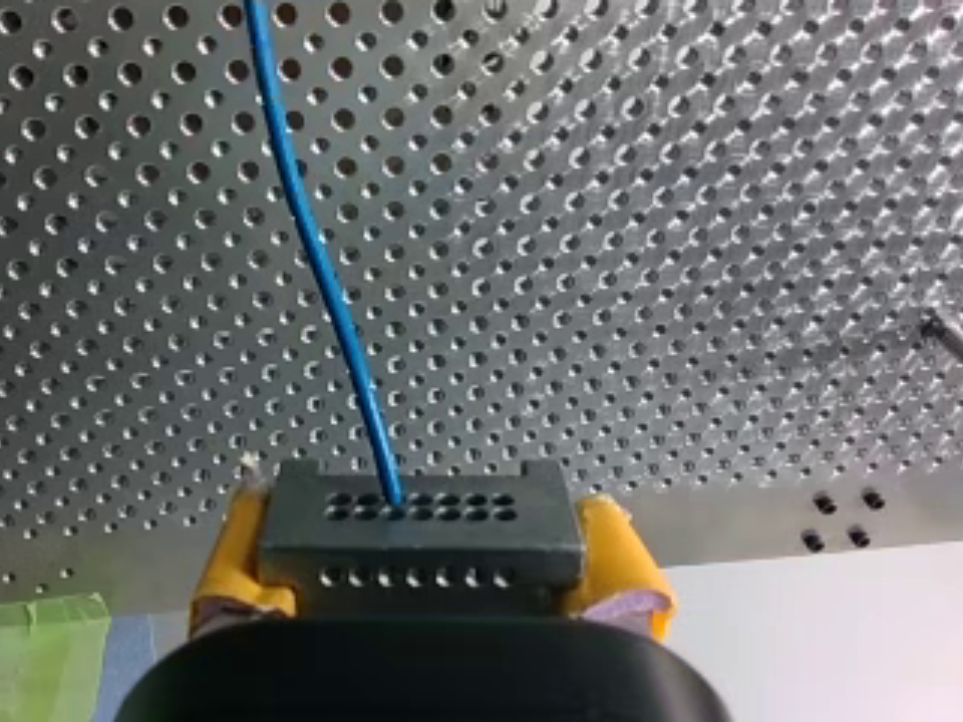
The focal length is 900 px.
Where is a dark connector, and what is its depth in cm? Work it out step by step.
Position in the image: (416, 527)
Edge pixels: (257, 538), (576, 538)
Size in pixels = 576 − 257 = 319 px
Real size ≈ 4.1 cm
Depth = focal length × real size / size in pixels = 900 × 4.1 / 319 = 11.6 cm
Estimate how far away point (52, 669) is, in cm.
50.9
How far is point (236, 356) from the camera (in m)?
0.424
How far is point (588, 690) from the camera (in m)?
0.077
